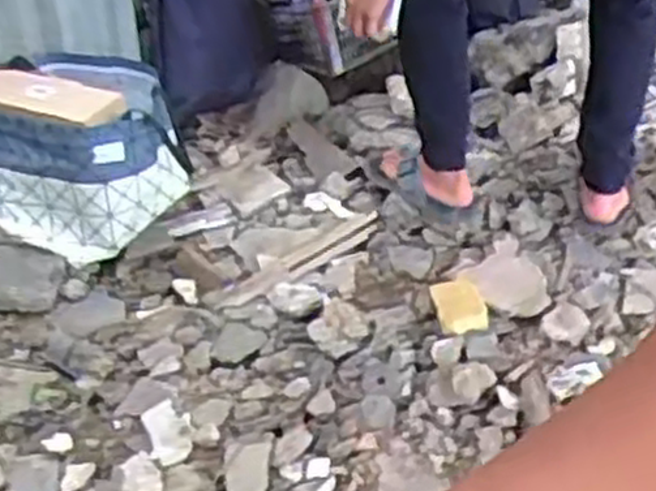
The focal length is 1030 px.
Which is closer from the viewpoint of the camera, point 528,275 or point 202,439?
point 202,439

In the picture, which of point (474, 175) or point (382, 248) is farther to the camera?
point (474, 175)

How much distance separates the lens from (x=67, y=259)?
167.3 centimetres

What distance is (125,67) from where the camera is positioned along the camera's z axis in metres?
1.723

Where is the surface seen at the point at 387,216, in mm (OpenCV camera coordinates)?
(103, -49, 1765)

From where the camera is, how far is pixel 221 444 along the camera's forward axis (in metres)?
1.415

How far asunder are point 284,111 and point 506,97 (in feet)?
1.577

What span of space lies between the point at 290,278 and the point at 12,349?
1.414ft

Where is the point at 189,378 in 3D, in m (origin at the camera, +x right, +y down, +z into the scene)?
(-0.200, 0.193, 1.513)

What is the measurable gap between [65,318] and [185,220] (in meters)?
0.265

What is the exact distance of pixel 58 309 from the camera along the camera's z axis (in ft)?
5.334

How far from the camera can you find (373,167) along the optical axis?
6.027ft

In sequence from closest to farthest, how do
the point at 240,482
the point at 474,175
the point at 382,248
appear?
the point at 240,482, the point at 382,248, the point at 474,175

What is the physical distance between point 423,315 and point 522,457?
123.6 centimetres

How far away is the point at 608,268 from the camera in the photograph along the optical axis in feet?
5.464

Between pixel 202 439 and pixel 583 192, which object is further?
pixel 583 192

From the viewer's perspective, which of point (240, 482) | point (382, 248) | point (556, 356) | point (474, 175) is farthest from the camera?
point (474, 175)

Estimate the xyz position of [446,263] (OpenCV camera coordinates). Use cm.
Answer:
(19.5, 3.0, 168.0)

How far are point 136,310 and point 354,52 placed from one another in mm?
740

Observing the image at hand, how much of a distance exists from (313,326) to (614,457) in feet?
4.060

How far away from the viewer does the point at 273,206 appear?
181.4 centimetres

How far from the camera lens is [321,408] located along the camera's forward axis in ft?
4.750

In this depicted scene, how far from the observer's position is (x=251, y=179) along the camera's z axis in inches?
73.42
